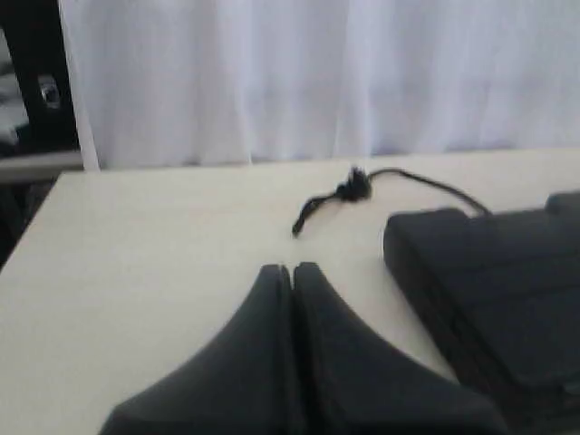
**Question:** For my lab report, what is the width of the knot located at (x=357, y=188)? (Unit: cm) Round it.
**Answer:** 4 centimeters.

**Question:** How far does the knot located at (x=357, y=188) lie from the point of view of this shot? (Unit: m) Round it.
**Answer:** 0.59 meters.

